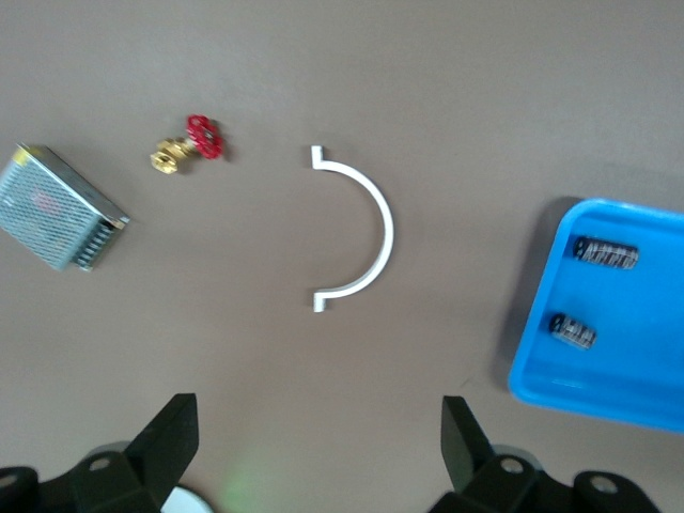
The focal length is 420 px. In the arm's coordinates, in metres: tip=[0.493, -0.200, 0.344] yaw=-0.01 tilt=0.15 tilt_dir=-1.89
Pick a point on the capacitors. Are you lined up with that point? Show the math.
Capacitors: at (607, 254)
Where the gripper would land: (350, 245)
Error right in the picture: about 0.295 m
Error up in the picture: about -0.009 m
Picture right, in the arm's axes = (cos(yaw), sin(yaw)) = (cos(-0.01), sin(-0.01)) = (1.000, -0.010)
Picture up, in the arm's axes = (-sin(yaw), cos(yaw)) = (0.010, 1.000)
Move = error right * picture right + error up * picture up = 0.295 * (1.000, -0.010) + (-0.009) * (0.010, 1.000) = (0.295, -0.012) m
Target = tip + move = (0.493, -0.200) + (0.295, -0.012) = (0.788, -0.212) m
Distance to move = sqrt(0.295^2 + (-0.012)^2) = 0.295 m
Lined up (within 0.02 m)? 0.295 >= 0.02, so no
